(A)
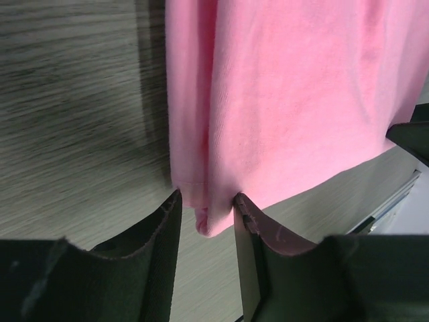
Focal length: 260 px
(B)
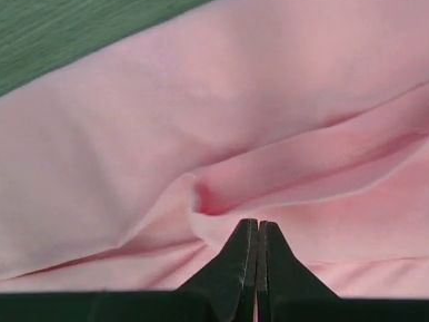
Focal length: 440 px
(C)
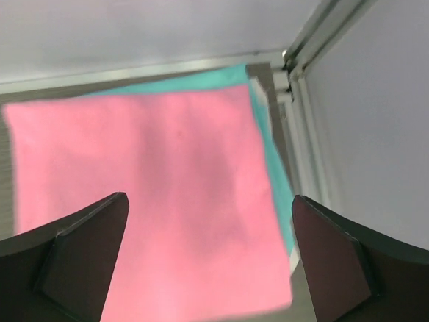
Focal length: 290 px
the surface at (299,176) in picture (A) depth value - 21.0 cm
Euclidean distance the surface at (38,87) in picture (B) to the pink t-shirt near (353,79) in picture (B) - 17.7 cm
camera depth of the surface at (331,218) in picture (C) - 10.6 cm
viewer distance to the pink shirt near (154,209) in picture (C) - 26.4 cm
